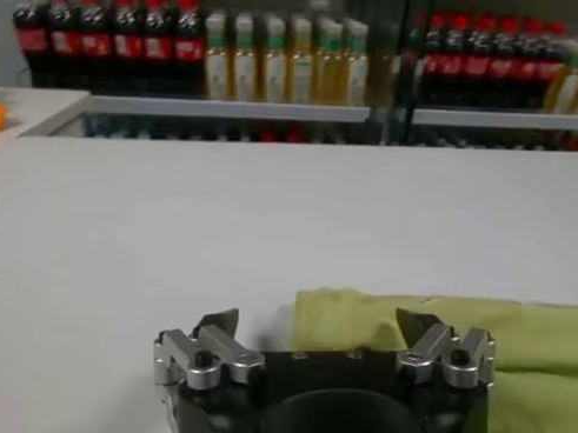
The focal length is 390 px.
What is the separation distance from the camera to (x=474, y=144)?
1.271m

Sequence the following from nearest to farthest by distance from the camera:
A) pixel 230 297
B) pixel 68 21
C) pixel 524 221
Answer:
pixel 230 297 < pixel 524 221 < pixel 68 21

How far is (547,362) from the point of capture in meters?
0.224

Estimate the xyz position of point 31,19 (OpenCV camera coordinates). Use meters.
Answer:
(-0.581, -0.444, 0.884)

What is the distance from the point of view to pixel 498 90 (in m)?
1.070

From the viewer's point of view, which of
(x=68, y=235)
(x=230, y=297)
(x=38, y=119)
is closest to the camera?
(x=230, y=297)

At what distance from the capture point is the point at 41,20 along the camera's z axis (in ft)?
2.924

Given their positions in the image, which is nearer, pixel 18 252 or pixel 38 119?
pixel 18 252

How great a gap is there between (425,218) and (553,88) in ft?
3.300

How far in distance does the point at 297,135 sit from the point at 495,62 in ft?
1.870

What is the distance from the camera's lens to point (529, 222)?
392 millimetres

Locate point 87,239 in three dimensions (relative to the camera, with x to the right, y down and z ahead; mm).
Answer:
(-165, 19, 319)

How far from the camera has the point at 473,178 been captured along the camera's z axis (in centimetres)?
48.2

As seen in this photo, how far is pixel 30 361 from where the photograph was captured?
21.4 cm

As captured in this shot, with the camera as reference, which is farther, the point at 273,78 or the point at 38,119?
the point at 273,78

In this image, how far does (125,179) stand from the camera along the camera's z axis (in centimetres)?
41.7

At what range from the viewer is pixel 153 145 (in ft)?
1.655

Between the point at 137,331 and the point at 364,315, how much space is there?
0.142 meters

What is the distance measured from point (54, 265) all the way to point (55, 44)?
846mm

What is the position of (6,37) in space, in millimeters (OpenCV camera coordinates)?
(-703, -446, 976)

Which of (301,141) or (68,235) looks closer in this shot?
(68,235)

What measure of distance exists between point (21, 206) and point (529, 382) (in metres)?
0.419

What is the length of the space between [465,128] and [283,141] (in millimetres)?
622
